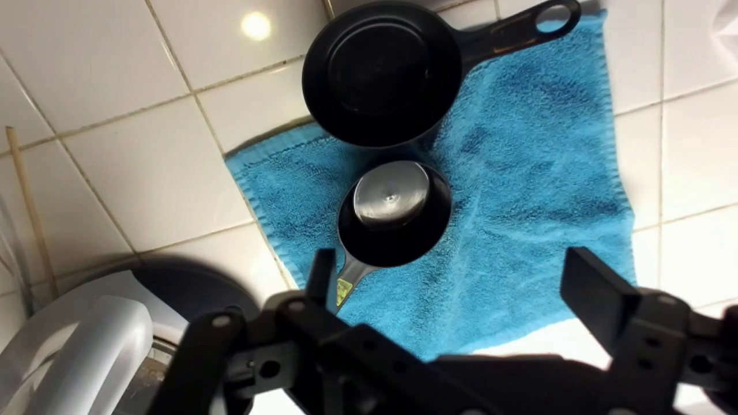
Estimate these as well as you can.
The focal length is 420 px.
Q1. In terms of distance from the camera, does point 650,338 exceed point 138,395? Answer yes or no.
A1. no

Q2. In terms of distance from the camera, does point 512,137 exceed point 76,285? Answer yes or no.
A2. no

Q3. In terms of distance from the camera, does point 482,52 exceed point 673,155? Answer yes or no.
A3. no

